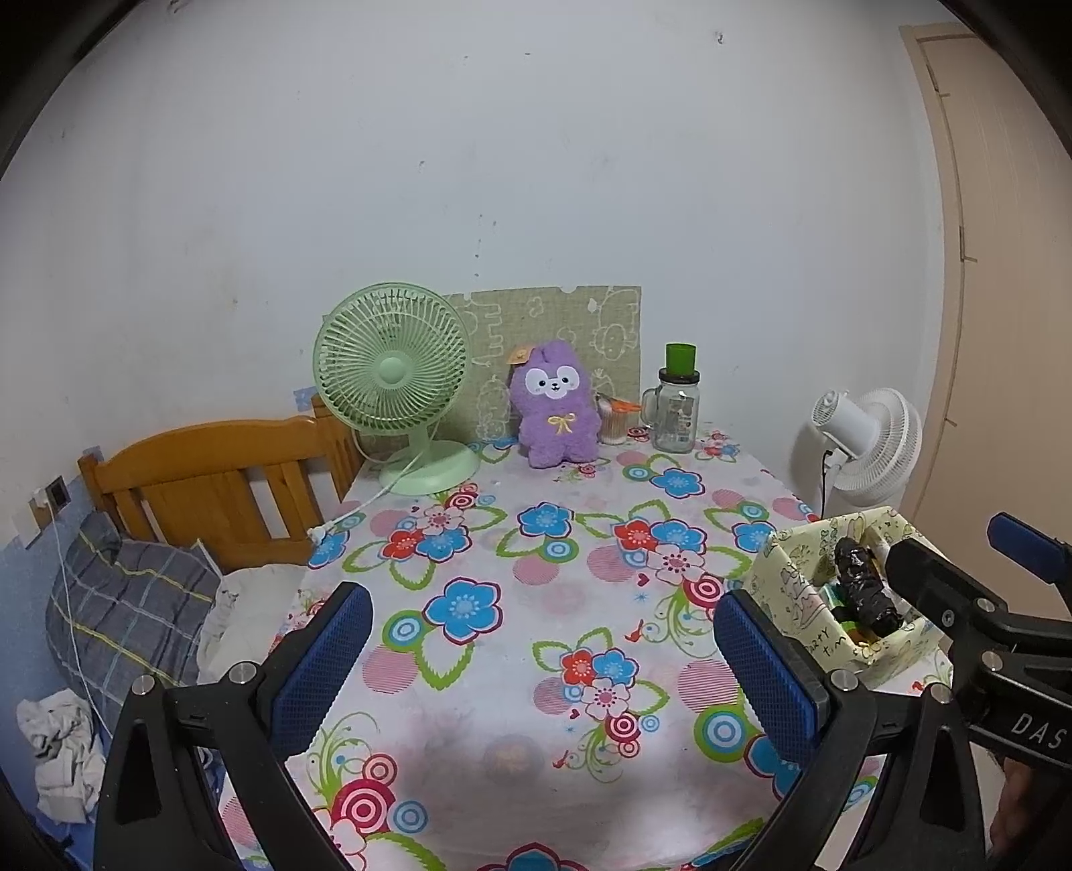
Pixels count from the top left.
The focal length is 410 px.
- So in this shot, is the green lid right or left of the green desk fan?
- Right.
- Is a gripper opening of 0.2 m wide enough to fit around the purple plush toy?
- Yep.
